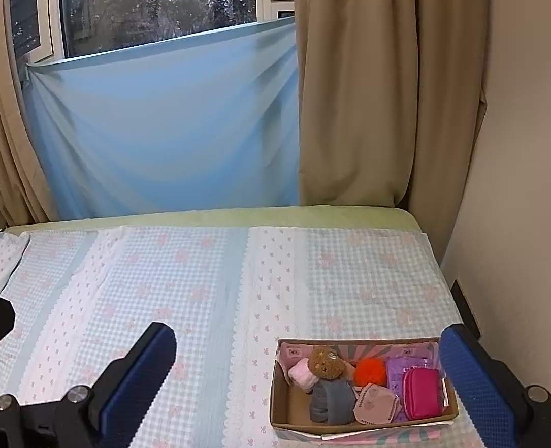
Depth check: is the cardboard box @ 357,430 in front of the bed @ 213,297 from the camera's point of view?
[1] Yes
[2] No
1
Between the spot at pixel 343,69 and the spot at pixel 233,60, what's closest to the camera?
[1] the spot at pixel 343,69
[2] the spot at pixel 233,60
1
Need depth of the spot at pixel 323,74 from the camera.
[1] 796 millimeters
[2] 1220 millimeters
1
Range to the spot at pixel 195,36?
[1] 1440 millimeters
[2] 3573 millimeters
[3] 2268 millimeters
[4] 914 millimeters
4
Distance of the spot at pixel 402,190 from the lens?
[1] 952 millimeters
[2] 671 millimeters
1
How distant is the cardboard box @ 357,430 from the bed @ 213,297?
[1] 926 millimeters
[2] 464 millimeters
2
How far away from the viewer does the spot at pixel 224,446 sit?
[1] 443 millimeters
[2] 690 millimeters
1
